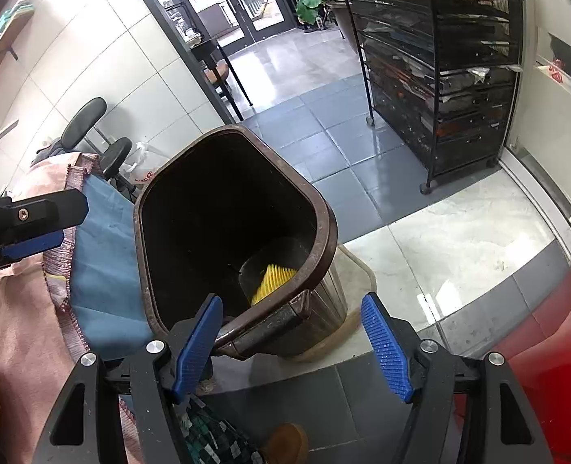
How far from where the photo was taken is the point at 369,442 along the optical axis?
44.0cm

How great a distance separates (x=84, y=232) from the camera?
0.27 meters

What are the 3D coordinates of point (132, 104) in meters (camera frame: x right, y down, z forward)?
(-0.782, -0.649, 0.978)

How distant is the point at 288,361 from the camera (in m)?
0.64

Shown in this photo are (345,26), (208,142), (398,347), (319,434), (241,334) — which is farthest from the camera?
(345,26)

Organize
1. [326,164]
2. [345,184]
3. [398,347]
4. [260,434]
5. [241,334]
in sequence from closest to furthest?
[398,347]
[241,334]
[260,434]
[345,184]
[326,164]

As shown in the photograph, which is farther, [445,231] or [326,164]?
[326,164]

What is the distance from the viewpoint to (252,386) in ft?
2.08

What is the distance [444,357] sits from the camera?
62mm

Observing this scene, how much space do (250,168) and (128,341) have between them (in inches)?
12.10

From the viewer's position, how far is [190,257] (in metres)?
0.43

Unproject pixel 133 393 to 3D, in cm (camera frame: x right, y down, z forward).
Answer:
(-4.3, 4.5, 4.9)

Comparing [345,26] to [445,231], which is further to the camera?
[345,26]

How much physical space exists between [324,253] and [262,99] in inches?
77.23

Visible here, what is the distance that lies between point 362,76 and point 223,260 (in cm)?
138.1

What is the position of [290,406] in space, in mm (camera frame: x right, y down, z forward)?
(9, 479, 570)

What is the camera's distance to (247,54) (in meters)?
2.93

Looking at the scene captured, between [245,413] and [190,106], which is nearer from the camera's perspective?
[245,413]

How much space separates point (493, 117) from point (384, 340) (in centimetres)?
80.8

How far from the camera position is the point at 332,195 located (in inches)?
34.38

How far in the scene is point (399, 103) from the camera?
0.70 metres

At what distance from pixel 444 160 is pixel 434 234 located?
0.23 metres

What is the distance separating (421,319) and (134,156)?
1.36m
